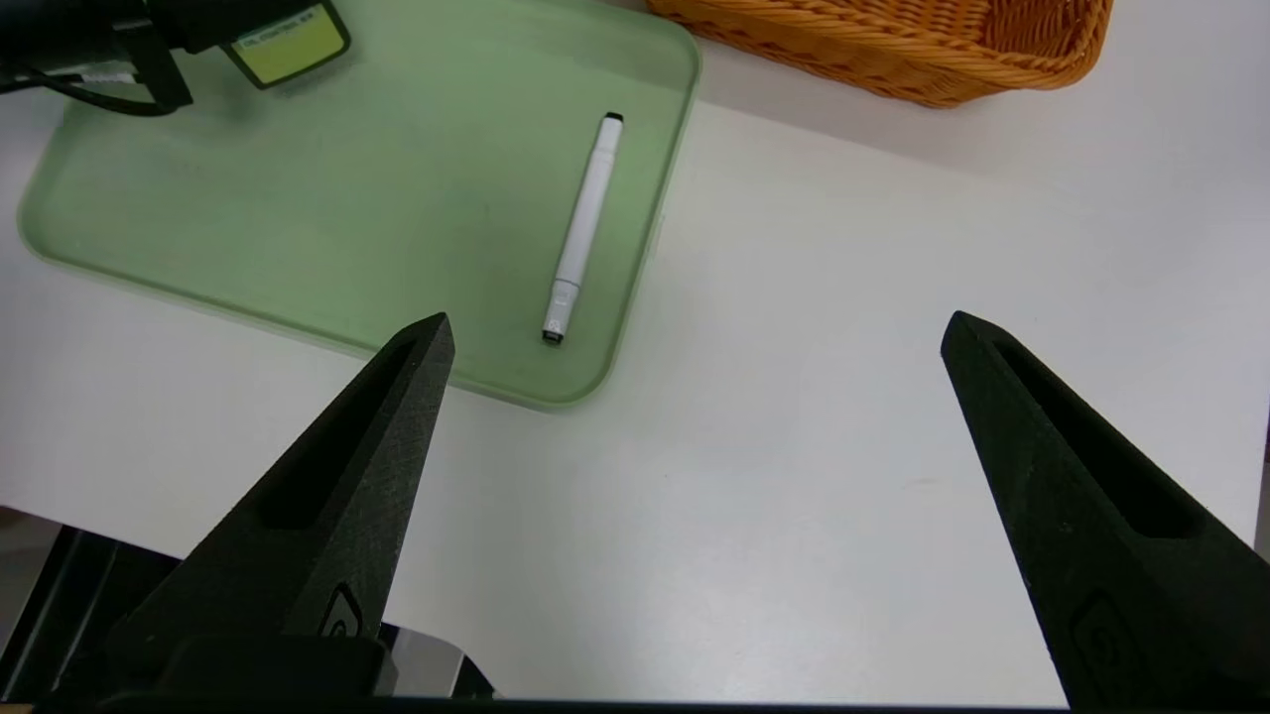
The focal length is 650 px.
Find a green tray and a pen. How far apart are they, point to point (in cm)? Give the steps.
Green tray: pixel (341, 204), depth: about 40.9 cm
Pen: pixel (571, 269), depth: about 39.0 cm
Difference across the image: about 15.5 cm
Depth difference = 40.9 - 39.0 = 1.9 cm
Total distance = sqrt(difference across the image^2 + depth difference^2) = sqrt(15.5^2 + 1.9^2) = 15.6 cm
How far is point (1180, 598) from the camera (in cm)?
6.4
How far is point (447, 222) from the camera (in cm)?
40.8
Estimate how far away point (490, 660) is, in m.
0.363
